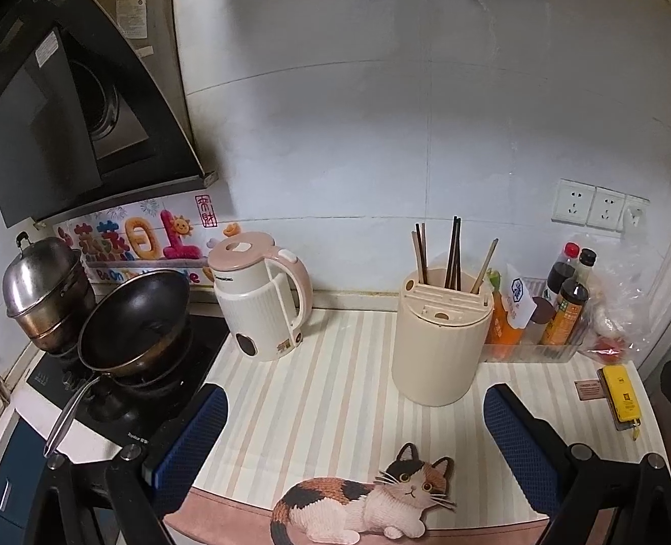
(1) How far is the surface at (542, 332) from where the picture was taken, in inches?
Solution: 19.1 in, roughly.
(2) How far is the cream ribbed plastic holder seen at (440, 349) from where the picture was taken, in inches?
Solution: 15.6 in, roughly.
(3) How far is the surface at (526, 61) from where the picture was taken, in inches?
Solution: 13.7 in, roughly.
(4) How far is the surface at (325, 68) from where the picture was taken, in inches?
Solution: 17.1 in, roughly.
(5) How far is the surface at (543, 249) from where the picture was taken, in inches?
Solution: 21.0 in, roughly.
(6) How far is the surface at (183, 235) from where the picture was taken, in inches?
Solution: 26.9 in, roughly.
